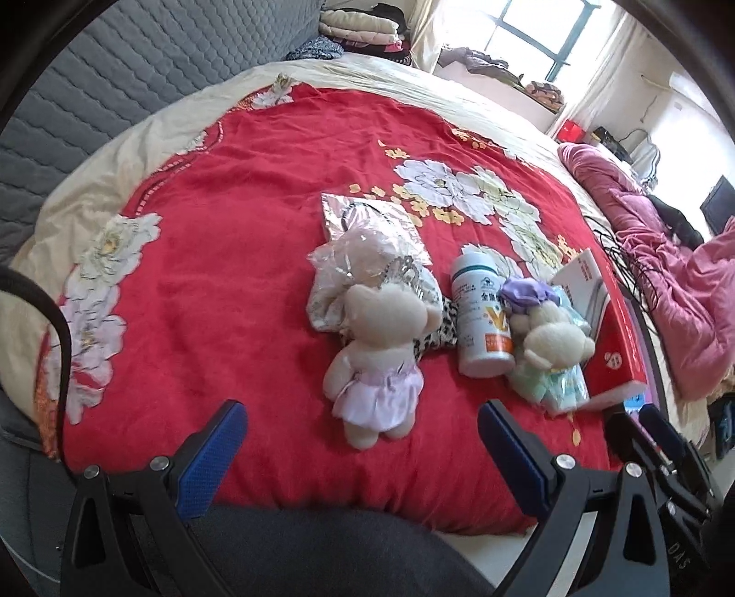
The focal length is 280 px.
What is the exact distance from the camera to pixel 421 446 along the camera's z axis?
0.185 meters

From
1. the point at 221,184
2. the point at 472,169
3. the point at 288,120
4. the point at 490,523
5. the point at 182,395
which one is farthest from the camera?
the point at 472,169

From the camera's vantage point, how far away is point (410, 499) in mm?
178

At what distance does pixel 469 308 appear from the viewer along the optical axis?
225 mm

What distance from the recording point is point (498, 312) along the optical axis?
8.51 inches

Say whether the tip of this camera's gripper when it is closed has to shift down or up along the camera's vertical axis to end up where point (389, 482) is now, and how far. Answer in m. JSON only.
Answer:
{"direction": "down", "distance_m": 0.078}

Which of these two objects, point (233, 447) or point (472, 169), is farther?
point (472, 169)

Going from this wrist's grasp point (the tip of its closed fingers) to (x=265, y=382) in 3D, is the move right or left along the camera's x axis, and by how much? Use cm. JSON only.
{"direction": "left", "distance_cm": 6.7}

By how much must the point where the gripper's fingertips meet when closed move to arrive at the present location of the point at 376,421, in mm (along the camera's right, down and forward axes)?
(7, 24, 29)

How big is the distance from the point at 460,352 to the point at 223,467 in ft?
0.620

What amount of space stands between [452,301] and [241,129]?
1.331ft

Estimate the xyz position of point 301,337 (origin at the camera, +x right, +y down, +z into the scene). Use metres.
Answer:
(-0.046, 0.011, 0.200)

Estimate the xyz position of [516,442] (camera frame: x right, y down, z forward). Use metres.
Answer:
(0.052, 0.041, 0.080)

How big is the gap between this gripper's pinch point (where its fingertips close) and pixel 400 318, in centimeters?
5.2

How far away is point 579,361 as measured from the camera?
170 mm

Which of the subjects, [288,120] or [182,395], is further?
[288,120]

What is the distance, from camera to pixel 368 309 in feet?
0.514

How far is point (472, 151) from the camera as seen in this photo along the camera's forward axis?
19.54 inches

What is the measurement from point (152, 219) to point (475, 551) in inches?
18.26

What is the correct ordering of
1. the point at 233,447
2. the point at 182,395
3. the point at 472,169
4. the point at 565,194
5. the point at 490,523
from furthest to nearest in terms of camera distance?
1. the point at 565,194
2. the point at 472,169
3. the point at 490,523
4. the point at 182,395
5. the point at 233,447

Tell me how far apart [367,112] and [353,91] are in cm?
9.9

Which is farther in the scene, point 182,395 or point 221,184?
point 221,184

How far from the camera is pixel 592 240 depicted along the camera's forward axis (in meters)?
0.502

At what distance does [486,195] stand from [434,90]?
0.905 m

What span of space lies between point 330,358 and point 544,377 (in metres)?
0.183

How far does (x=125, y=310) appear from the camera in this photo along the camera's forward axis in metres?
0.162

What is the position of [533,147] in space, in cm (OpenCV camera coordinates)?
(67.2, -69.4, 81.7)
